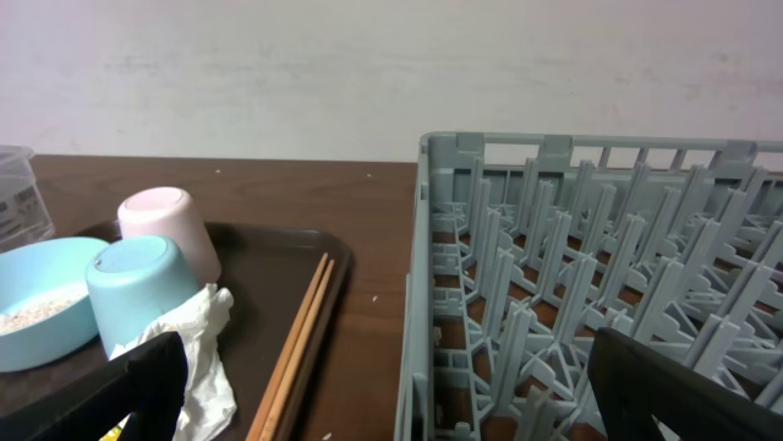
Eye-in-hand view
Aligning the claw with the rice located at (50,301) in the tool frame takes 289 millimetres to the left and 133 millimetres down.
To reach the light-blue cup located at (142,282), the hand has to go left.
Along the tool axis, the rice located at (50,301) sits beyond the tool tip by 202 millimetres.
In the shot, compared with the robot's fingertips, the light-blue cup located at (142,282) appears higher.
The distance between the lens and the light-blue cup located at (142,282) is 244 millimetres.
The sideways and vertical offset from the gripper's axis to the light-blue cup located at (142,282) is 153 millimetres to the left and 66 millimetres down.
